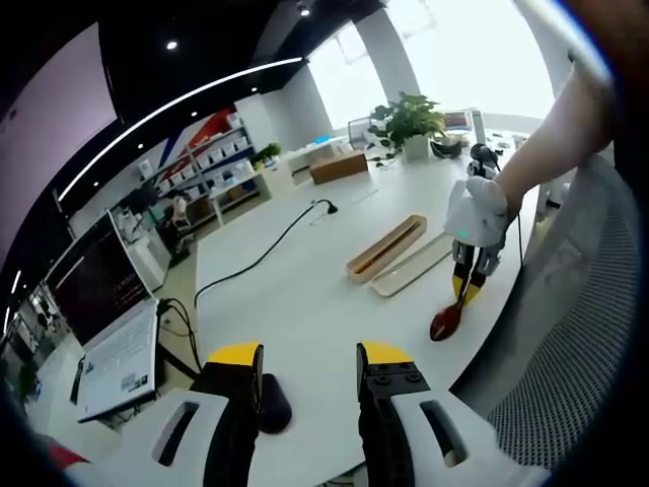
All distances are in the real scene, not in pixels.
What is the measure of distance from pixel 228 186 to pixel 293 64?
3236 mm

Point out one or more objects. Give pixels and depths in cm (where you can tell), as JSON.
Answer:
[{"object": "cable", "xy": [267, 252]}, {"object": "mouse", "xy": [272, 402], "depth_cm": 23.4}, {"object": "cutlery case", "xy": [387, 247], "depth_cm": 46.2}, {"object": "laptop", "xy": [106, 325]}]

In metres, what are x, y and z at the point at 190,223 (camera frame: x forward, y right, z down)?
(3.987, -2.693, -0.472)

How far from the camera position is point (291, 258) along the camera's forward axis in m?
0.586

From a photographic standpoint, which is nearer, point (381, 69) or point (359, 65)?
point (381, 69)

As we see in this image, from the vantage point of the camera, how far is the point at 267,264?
60.4cm

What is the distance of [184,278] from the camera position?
2.665m

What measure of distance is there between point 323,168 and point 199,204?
15.113ft

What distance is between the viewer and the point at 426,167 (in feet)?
2.730

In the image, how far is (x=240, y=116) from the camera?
442.1 centimetres

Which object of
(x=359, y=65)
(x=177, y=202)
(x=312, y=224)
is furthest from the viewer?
(x=177, y=202)

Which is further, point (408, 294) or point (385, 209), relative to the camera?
point (385, 209)

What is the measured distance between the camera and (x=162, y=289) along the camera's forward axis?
8.674 ft

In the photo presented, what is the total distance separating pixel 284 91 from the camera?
4.428 meters

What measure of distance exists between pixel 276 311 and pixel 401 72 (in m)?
3.203

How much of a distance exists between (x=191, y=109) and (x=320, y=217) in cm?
527.8

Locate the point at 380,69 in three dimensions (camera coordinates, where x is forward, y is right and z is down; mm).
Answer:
(2236, 926, -2563)

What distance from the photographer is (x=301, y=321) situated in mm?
384
